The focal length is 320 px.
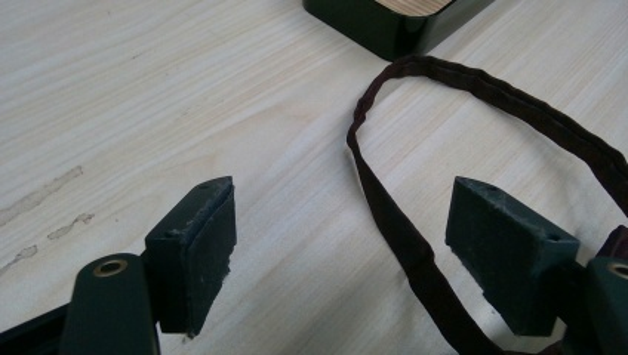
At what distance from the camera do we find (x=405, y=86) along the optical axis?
183 millimetres

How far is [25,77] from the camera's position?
0.179 meters

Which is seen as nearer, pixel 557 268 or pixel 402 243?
pixel 557 268

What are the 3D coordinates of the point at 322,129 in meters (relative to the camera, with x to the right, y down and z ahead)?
(0.004, -0.025, 0.165)

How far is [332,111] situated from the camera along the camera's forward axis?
17.2cm

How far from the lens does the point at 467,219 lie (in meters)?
0.089

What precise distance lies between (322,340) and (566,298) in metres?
0.079

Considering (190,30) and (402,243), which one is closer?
(402,243)

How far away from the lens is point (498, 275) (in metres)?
0.078

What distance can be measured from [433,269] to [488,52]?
14.9cm

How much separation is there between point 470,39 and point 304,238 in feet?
0.560

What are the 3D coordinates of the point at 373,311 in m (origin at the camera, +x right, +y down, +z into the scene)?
(0.023, 0.051, 0.122)

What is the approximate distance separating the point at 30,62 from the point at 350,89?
0.609ft

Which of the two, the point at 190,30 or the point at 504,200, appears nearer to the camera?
the point at 504,200

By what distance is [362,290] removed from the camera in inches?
4.96

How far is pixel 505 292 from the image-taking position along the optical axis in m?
0.076

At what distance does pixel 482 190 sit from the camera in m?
0.086

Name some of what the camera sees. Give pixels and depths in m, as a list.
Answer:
- strap [393,222]: 0.137 m
